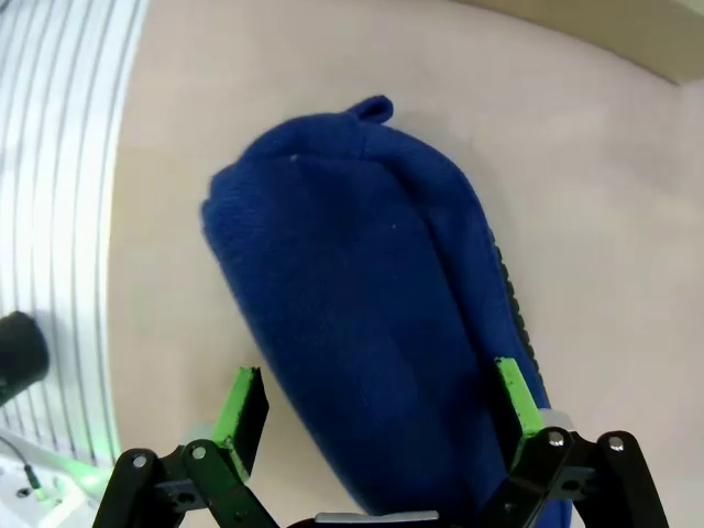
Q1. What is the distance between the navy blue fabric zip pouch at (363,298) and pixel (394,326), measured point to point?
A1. ~0.6 in

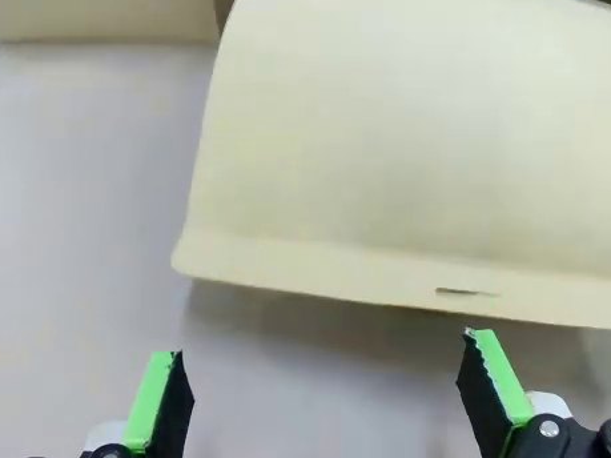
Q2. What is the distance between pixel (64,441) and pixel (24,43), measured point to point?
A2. ~13.9 in

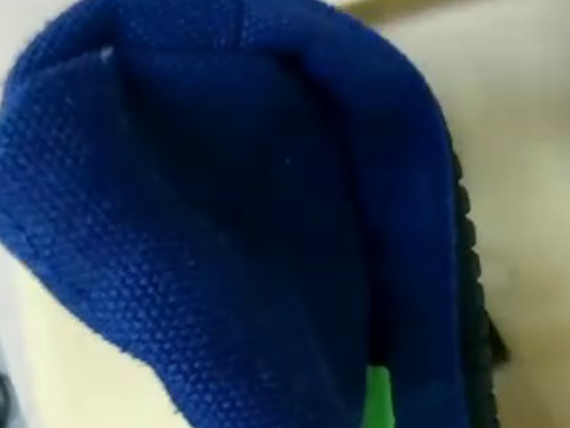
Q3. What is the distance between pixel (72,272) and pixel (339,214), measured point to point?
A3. ~2.2 in

